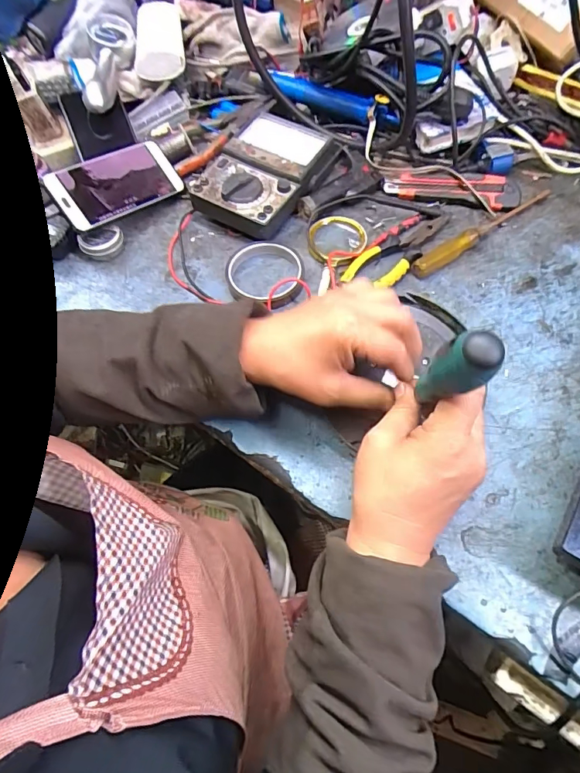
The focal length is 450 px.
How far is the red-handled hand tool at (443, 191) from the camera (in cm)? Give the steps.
Opposite edges: (382, 186), (521, 195)
Physical span across the line of sight ≈ 17.0 cm
Span in pixels = sqrt((521 - 382)^2 + (195 - 186)^2) = 139 px
Depth = focal length * physical span / span in pixels = 450 * 17.0 / 139 = 55.0 cm
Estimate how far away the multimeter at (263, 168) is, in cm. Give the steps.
Opposite edges: (298, 124), (219, 224)
Physical span across the line of sight ≈ 15.9 cm
Span in pixels = sqrt((298 - 219)^2 + (224 - 124)^2) = 127 px
Depth = focal length * physical span / span in pixels = 450 * 15.9 / 127 = 56.3 cm
